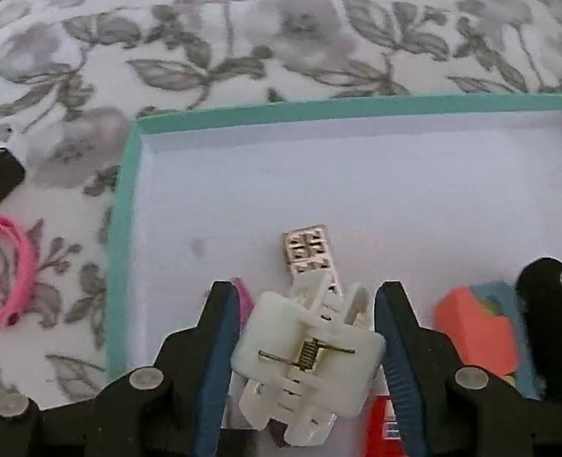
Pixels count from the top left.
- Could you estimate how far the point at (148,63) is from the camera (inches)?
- 11 inches.
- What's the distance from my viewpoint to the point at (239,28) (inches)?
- About 11 inches.
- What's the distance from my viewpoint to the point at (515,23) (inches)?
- Around 11 inches.
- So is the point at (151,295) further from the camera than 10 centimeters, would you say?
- Yes.
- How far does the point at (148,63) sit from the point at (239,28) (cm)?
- ~6 centimeters
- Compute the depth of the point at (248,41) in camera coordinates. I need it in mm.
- 276 millimeters from the camera.
